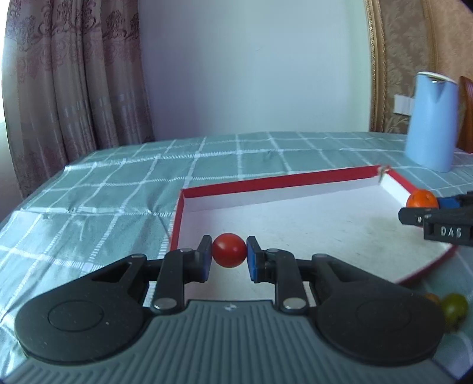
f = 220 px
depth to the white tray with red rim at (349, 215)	0.253 meters
